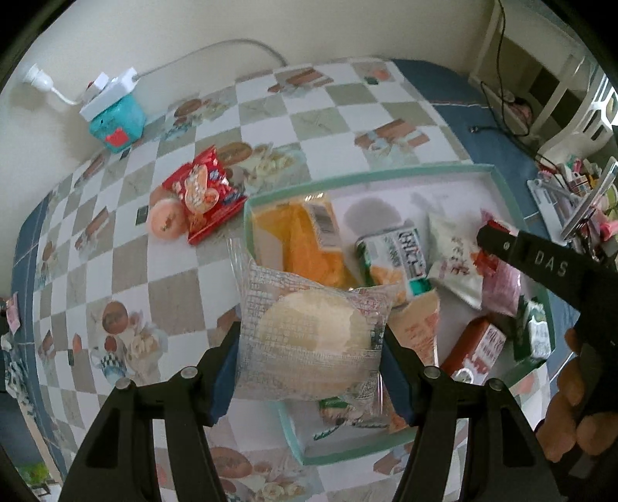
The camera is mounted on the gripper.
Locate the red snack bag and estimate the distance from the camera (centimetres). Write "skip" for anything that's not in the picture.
(201, 192), 20.2 centimetres
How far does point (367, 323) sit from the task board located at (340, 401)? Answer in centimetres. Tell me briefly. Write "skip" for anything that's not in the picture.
skip
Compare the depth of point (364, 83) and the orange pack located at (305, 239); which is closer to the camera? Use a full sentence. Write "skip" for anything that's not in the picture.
In the depth comparison of point (364, 83) and the orange pack located at (305, 239), the closer one is the orange pack located at (305, 239).
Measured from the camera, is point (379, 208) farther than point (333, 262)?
yes
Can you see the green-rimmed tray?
yes
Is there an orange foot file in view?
no
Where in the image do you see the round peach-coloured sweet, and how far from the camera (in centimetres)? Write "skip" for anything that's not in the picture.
(165, 222), 20.6 centimetres
